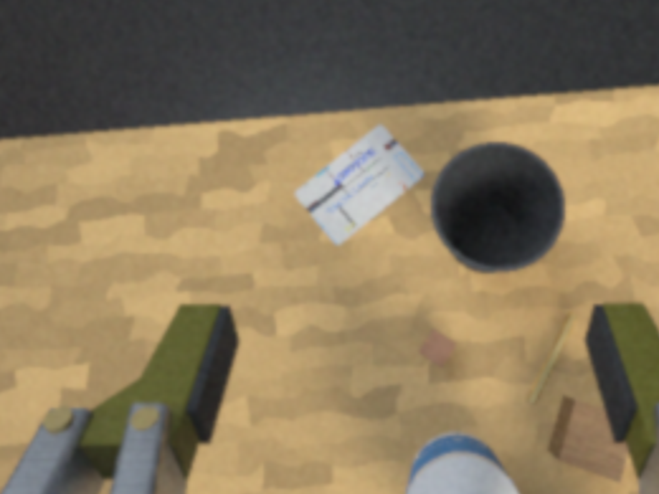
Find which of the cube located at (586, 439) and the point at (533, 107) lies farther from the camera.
The point at (533, 107).
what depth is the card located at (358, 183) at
452 mm.
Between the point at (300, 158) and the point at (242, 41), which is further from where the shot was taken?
The point at (242, 41).
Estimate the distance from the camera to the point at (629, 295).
403 mm.
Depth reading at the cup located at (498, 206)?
427 mm.
